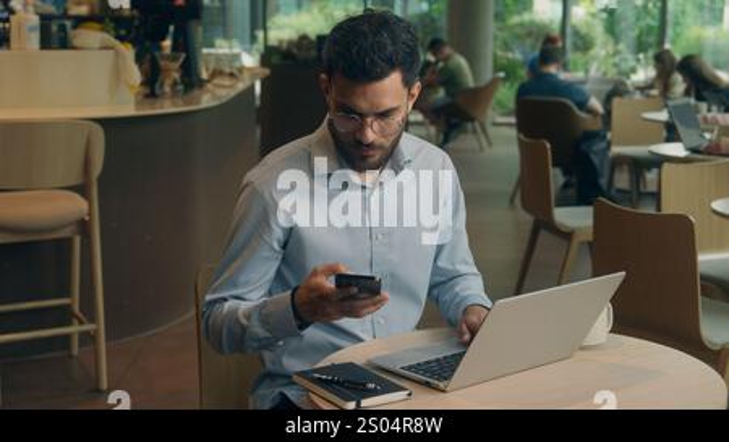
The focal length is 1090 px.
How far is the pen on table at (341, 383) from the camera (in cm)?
177.8
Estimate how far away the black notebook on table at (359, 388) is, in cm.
177.2
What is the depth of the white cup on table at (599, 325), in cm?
205.5
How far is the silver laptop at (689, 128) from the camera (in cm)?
544.9
